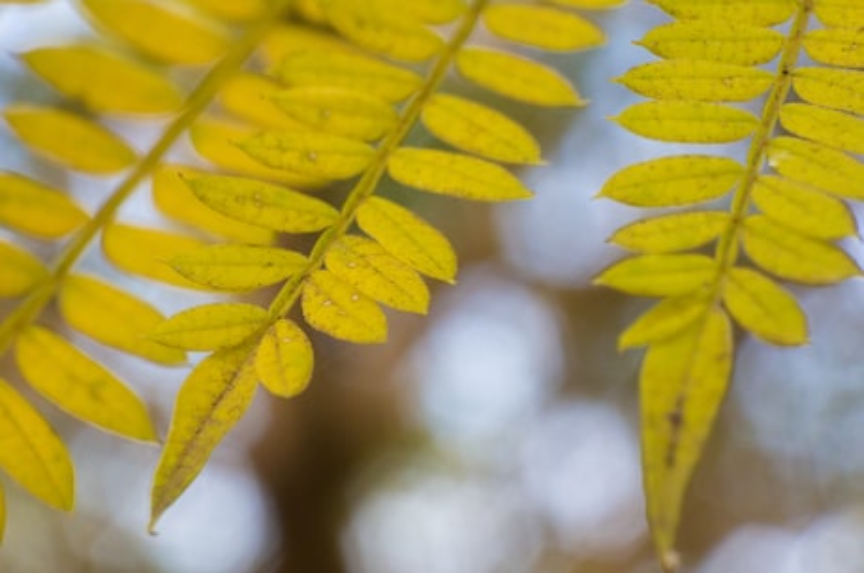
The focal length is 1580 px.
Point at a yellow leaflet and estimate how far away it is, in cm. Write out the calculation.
Location: (680, 416)
Edges: (662, 558), (709, 310)
Size in the image = sqrt((709 - 662)^2 + (558 - 310)^2) = 252 px
True size: about 4.8 cm
Distance from the camera = focal length * true size / size in the image = 1580 * 4.8 / 252 = 30.1 cm
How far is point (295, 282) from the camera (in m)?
0.308
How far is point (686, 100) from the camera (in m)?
0.318
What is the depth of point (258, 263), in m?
0.307
